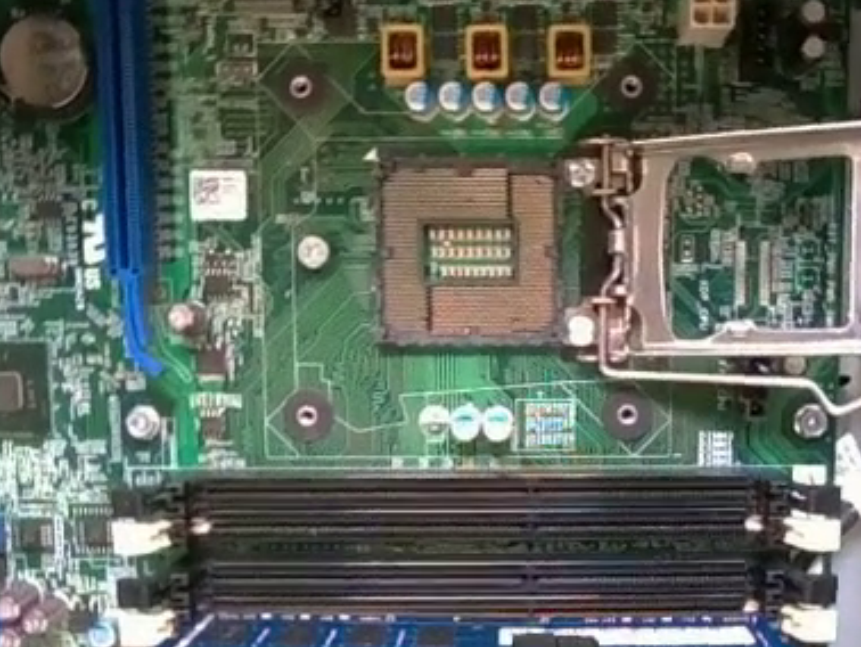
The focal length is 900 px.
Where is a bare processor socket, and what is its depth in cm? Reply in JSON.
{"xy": [470, 249], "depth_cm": 20.7}
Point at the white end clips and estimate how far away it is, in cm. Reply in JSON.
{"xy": [144, 629], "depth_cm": 20.0}
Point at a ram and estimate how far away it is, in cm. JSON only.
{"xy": [333, 639], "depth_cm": 19.8}
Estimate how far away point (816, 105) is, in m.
0.20
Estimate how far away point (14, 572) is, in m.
0.22
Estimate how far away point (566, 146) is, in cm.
20.4
